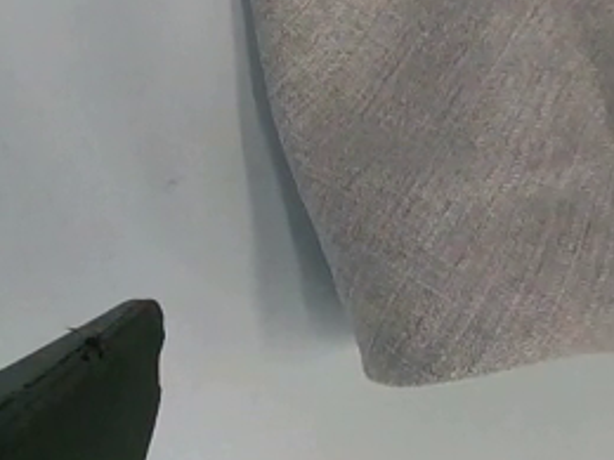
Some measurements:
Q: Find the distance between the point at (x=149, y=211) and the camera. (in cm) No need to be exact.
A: 23cm
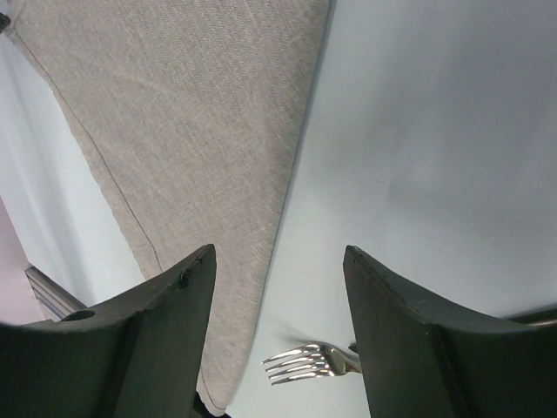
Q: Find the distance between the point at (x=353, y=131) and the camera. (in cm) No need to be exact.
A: 17cm
